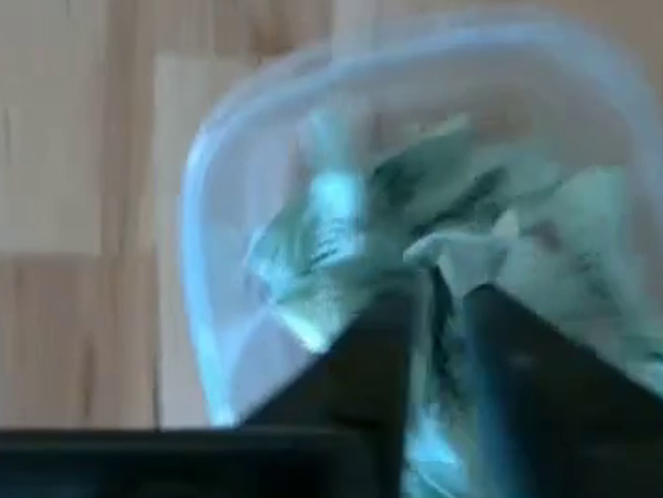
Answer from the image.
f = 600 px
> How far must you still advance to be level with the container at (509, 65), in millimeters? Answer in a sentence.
Along the gripper's pointing direction, the container at (509, 65) lies ahead of the fingertips by 60 millimeters.
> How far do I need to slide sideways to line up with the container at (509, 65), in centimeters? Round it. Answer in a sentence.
The left/right gap between the gripper fingers and the container at (509, 65) measures 2 centimeters right.
